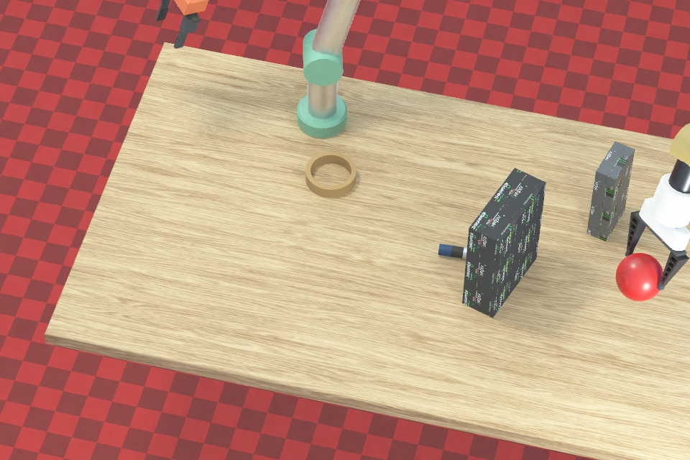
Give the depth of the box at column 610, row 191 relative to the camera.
About 422 cm from the camera.

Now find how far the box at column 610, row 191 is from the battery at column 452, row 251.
Close to 30 cm.

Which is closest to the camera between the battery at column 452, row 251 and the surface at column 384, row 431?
The battery at column 452, row 251 is the nearer one.

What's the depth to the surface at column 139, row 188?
Depth: 439 cm.

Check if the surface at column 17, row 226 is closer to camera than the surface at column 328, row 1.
No.

